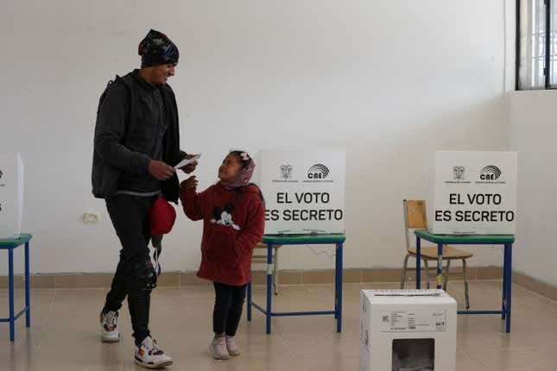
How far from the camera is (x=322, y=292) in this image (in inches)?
234

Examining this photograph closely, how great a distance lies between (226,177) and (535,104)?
297cm

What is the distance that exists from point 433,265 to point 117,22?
126 inches

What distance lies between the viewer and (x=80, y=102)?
578 centimetres

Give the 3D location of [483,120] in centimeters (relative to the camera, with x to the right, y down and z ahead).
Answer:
(168, -53, 637)

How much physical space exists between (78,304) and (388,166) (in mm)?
2623

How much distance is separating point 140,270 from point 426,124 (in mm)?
3225

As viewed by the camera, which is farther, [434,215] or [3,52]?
[3,52]

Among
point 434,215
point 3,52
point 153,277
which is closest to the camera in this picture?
point 153,277

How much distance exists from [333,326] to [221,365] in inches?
41.6

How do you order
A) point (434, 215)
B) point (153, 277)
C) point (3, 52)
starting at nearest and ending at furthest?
point (153, 277), point (434, 215), point (3, 52)

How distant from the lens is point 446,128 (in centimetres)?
631

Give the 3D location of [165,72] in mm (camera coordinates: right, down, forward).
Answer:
(-565, -567, 3883)

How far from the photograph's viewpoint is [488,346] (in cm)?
445

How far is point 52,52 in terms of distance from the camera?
225 inches

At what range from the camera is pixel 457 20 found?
6.25 m

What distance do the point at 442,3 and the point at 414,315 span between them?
11.2 ft

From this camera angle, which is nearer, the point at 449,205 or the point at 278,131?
the point at 449,205

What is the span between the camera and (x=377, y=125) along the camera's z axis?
6.21m

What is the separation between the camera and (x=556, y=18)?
597 centimetres

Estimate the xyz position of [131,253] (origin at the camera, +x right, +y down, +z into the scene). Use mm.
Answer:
(-721, 333, 3822)

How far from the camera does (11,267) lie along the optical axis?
4395 millimetres
